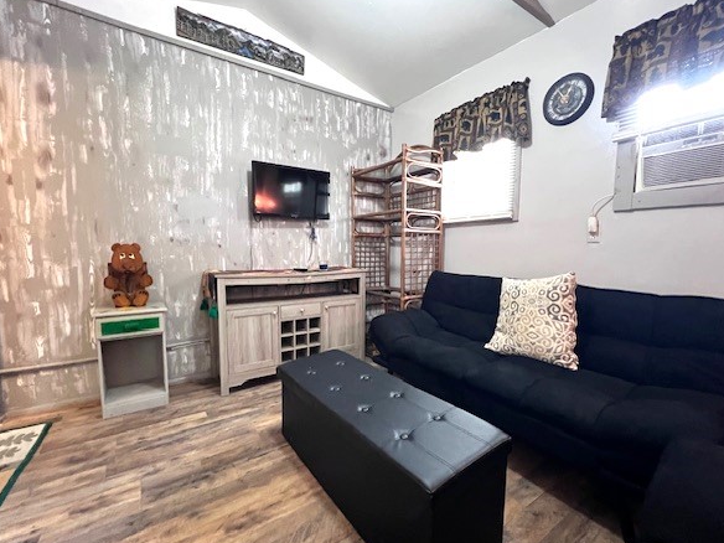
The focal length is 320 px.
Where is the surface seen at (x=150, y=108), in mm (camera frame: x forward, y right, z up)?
(2383, -1478, 1142)

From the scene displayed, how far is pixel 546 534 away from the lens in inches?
45.6

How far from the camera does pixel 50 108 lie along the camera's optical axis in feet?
6.93

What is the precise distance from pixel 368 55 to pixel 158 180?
196 cm

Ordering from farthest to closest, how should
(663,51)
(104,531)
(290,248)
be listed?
(290,248) → (663,51) → (104,531)

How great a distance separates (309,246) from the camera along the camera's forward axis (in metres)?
3.07

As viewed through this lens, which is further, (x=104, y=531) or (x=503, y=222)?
(x=503, y=222)

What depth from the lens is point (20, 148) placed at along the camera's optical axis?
206cm

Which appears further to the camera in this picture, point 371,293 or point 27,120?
point 371,293

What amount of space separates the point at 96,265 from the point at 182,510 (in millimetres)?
1736

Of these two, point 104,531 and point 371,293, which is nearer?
point 104,531

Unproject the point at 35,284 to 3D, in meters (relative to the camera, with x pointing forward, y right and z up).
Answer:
(2.13, -2.04, -0.09)

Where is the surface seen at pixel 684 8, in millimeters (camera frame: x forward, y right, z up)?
(1569, 1598, 1299)

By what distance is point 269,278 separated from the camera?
2.48 metres

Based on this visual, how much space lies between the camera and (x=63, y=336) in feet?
7.22

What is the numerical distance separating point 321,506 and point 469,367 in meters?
0.96

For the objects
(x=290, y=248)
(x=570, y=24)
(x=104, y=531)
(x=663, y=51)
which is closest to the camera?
(x=104, y=531)

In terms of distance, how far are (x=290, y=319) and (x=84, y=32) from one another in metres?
2.28

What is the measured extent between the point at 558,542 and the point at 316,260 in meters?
2.55

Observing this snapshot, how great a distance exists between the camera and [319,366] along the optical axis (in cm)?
175

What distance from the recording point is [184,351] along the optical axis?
2571mm

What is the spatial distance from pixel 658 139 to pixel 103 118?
3.36 m

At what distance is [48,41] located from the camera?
2.10 meters
